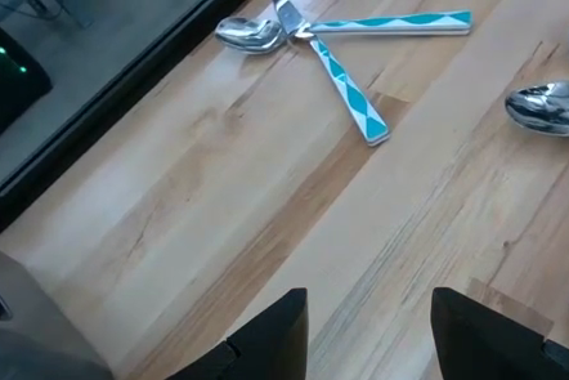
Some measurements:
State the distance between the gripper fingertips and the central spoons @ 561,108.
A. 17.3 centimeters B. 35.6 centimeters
A.

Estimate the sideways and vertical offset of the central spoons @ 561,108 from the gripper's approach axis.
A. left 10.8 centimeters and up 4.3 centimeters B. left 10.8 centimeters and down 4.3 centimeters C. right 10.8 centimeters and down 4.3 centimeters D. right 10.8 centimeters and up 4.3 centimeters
D.

